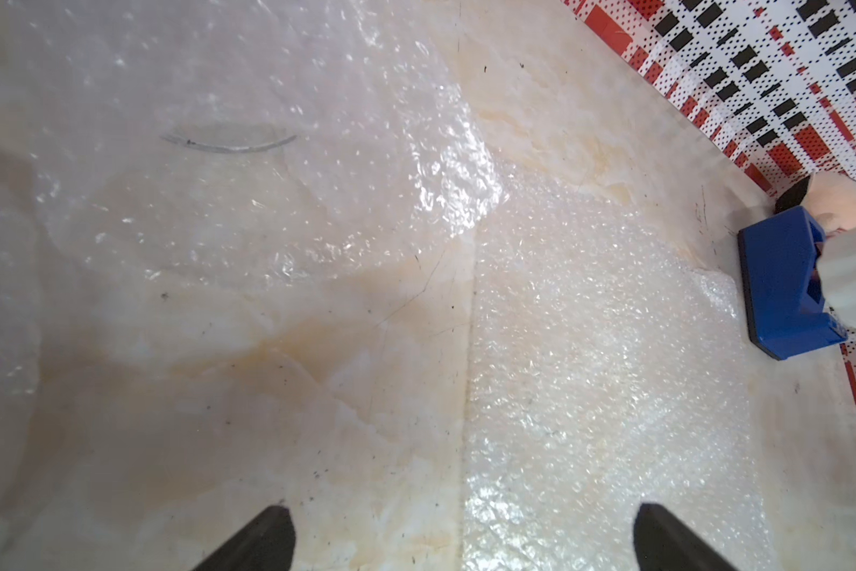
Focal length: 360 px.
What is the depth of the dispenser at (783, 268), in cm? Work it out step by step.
True span ≈ 15.4 cm
Edges: (772, 217), (802, 353)
Span in the image = √((802 − 772)² + (353 − 217)²) = 139 px
Depth = focal length × true span ÷ span in the image = 360 × 15.4 ÷ 139 = 39.9 cm
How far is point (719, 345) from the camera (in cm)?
35.7
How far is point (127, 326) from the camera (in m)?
0.132
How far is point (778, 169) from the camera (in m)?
0.585
